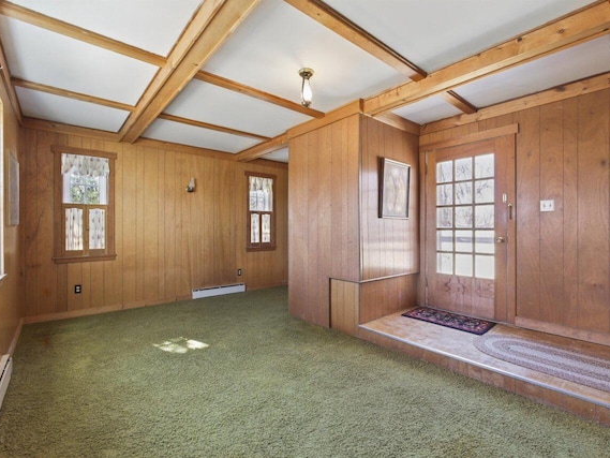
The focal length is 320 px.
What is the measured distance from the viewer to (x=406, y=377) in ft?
7.89

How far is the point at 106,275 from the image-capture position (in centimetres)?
423

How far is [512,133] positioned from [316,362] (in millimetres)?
2963

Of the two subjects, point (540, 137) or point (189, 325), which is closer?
point (540, 137)

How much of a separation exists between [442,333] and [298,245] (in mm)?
1852

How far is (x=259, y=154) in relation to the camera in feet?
16.6

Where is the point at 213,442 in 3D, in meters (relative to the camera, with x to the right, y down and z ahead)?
(-0.48, 1.13, 1.67)

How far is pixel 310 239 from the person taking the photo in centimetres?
381

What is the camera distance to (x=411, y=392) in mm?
2190

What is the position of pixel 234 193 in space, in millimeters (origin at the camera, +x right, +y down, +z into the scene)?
(-1242, -620, 5501)

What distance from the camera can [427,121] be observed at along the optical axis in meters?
3.88

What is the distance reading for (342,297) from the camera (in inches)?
134

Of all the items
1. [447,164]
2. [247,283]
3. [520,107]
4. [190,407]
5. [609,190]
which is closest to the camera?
[190,407]

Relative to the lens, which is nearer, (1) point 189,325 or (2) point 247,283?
(1) point 189,325

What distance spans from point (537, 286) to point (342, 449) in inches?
103

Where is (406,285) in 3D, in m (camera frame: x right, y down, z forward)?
(1.24, 0.69, 3.87)

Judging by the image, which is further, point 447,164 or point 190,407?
point 447,164

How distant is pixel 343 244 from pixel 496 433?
2014 mm

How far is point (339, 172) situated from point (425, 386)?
7.10 ft

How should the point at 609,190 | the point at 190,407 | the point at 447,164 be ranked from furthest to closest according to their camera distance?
1. the point at 447,164
2. the point at 609,190
3. the point at 190,407

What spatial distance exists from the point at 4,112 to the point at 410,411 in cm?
379

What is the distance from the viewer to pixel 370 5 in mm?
1872

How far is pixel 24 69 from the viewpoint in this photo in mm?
2520
